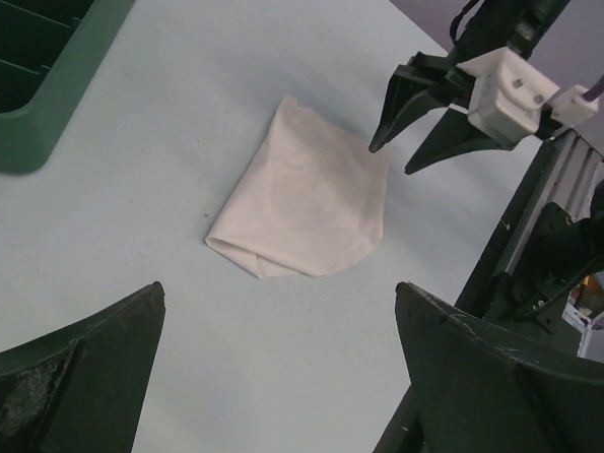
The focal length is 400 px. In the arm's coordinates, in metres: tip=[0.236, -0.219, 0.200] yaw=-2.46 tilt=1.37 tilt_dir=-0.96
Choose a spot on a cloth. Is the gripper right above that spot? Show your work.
Cloth: pixel (303, 212)
Going straight down, the gripper lands at: (202, 377)
Offset right in the picture ≈ 0.087 m
Offset up in the picture ≈ 0.166 m
Picture right, in the arm's axes = (cos(yaw), sin(yaw)) = (cos(-2.46), sin(-2.46)) = (-0.777, -0.630)
Picture up, in the arm's axes = (-sin(yaw), cos(yaw)) = (0.630, -0.777)
Move = offset right × picture right + offset up × picture up = 0.087 × (-0.777, -0.630) + 0.166 × (0.630, -0.777) = (0.037, -0.184) m
Target = tip + move = (0.236, -0.219) + (0.037, -0.184) = (0.273, -0.403) m
Length of the move = √(0.037² + (-0.184)²) = 0.188 m
Lined up (within 0.02 m)? 0.188 ≥ 0.02, so no
